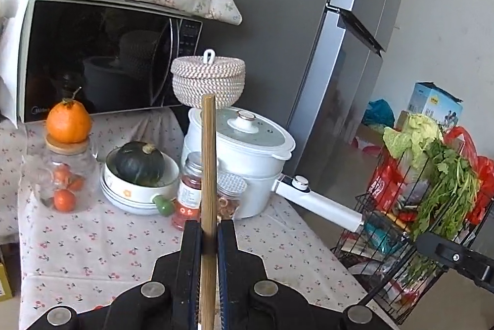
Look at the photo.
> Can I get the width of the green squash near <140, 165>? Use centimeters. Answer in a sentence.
To fit around the green squash near <140, 165>, the fingers should spread 10.2 cm.
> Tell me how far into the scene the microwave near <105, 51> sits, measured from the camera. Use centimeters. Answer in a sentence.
In camera coordinates, the microwave near <105, 51> has a depth of 59.8 cm.
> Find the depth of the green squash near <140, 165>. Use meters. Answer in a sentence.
Seen from the camera, the green squash near <140, 165> lies at a depth of 0.570 m.
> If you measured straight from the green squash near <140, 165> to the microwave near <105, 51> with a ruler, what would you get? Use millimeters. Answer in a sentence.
The microwave near <105, 51> lies at a distance from the green squash near <140, 165> of about 259 mm.
